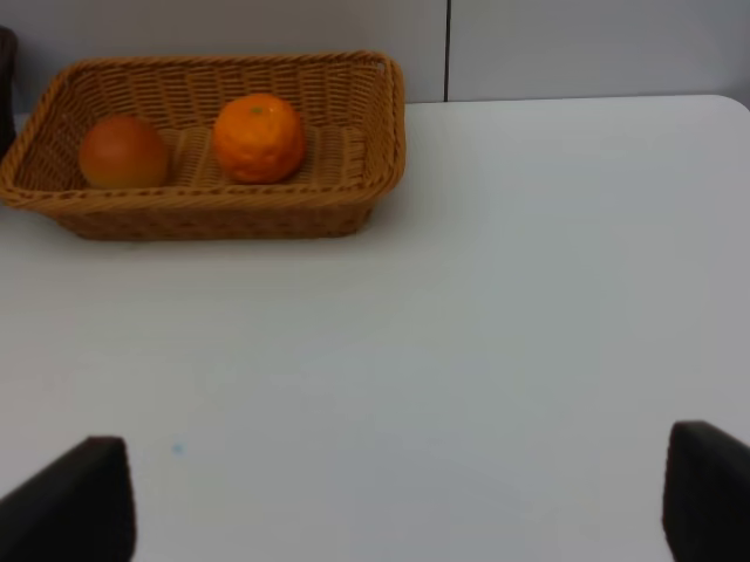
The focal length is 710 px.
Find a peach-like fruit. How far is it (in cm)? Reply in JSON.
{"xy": [123, 153], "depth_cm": 53.9}
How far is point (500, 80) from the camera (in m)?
0.655
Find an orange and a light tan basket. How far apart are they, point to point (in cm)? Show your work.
Orange: at (259, 137), depth ≈ 55.0 cm
Light tan basket: at (393, 117), depth ≈ 55.5 cm
Offset in the image plane ≈ 10.4 cm
Depth offset = 55.5 − 55.0 = 0.5 cm
Straight-line distance = √(offset in the image plane² + depth offset²) = √(10.4² + 0.5²) = 10.4 cm
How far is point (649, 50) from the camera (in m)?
0.636
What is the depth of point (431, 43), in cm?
62.8
